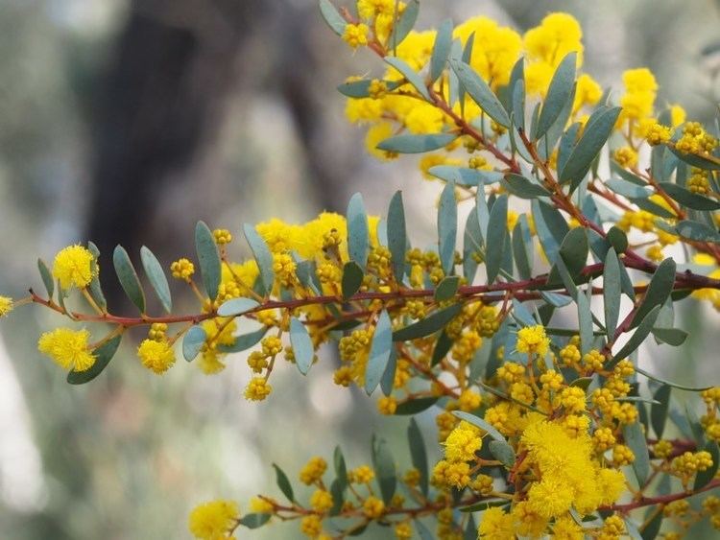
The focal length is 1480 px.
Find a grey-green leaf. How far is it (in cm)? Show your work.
Location: (447, 227)
Edges: (446, 274), (448, 183)
Size in the image = sqrt((448 - 446)^2 + (274 - 183)^2) = 91 px
True size ≈ 1.7 cm
Distance from the camera = focal length * true size / size in the image = 1480 * 1.7 / 91 = 27.6 cm
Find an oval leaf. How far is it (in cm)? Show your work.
Location: (396, 235)
Edges: (396, 192), (398, 282)
Size in the image = sqrt((398 - 396)^2 + (282 - 192)^2) = 90 px
True size ≈ 1.7 cm
Distance from the camera = focal length * true size / size in the image = 1480 * 1.7 / 90 = 28.0 cm
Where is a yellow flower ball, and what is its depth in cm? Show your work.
Location: (67, 348)
Edges: (40, 336), (94, 360)
Size in the image = sqrt((94 - 40)^2 + (360 - 336)^2) = 59 px
True size ≈ 1.1 cm
Distance from the camera = focal length * true size / size in the image = 1480 * 1.1 / 59 = 27.6 cm
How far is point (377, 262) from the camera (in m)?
0.274
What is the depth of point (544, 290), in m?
0.278
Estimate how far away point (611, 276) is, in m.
0.259
